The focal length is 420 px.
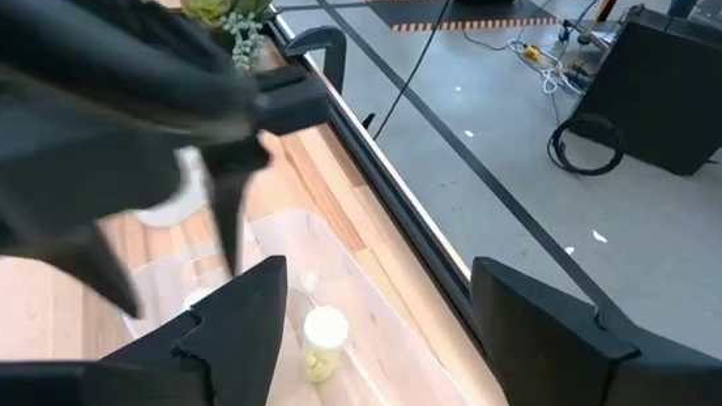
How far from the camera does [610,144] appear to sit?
2.056m

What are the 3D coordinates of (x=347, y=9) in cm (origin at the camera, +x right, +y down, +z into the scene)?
(-9.0, -130.4, 284.3)

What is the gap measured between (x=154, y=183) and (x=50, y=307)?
0.260 metres

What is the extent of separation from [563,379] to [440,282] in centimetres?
31.0

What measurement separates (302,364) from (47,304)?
0.200 meters

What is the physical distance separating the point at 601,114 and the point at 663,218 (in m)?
0.547

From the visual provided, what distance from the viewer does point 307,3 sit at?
2.816 m

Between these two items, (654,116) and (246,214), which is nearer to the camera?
(246,214)

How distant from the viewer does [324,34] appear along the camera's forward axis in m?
0.603

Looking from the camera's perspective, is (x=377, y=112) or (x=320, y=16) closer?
(x=377, y=112)

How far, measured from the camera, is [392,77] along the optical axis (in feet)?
7.492

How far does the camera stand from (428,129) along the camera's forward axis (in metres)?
2.020

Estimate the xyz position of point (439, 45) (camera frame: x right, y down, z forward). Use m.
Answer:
(0.490, -0.992, 2.671)

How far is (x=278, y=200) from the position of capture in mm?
424

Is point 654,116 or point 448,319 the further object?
point 654,116

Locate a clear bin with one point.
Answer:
(361, 290)

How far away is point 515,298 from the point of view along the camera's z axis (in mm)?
86

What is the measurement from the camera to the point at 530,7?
333.5 centimetres
